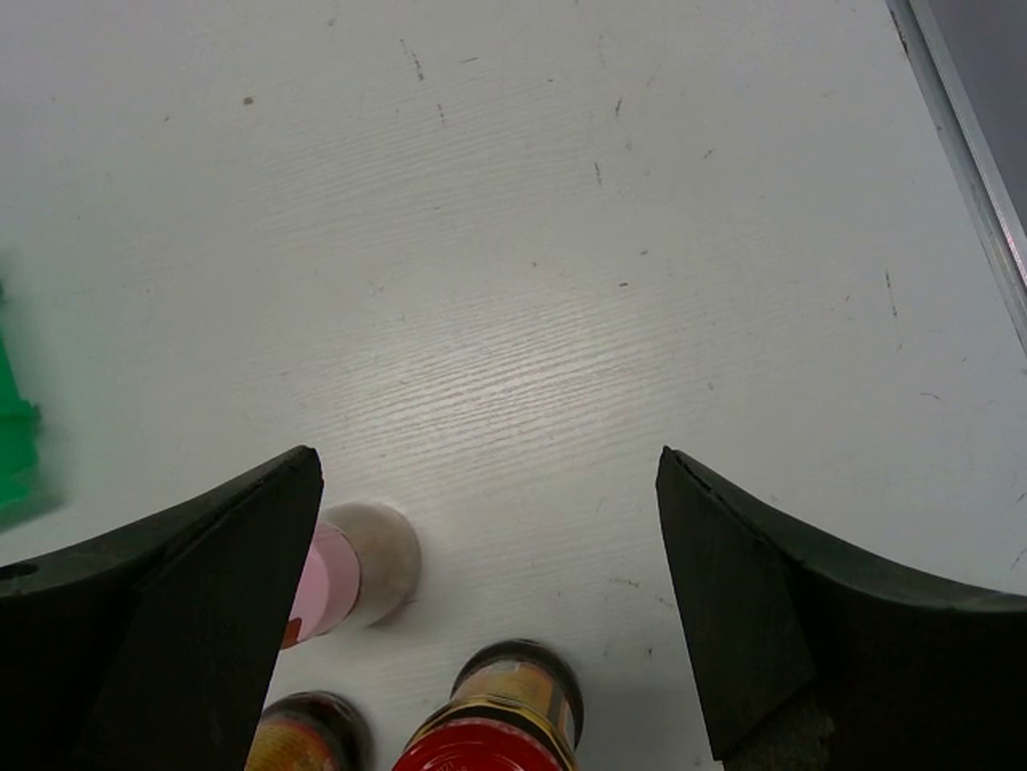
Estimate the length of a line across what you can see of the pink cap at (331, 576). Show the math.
Actual span ≈ 4.1 cm
Edge pixels: (314, 635), (344, 537)
Span in the image = √((344 − 314)² + (635 − 537)²) = 102 px
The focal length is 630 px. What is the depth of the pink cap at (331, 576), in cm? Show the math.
Distance from the camera = focal length × actual span ÷ span in the image = 630 × 4.1 ÷ 102 = 25.3 cm
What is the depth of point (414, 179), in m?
0.38
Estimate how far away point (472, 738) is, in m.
0.20
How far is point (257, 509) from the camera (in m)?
0.11
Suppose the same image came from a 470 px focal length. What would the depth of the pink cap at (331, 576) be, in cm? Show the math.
Distance from the camera = focal length × actual span ÷ span in the image = 470 × 4.1 ÷ 102 = 18.9 cm
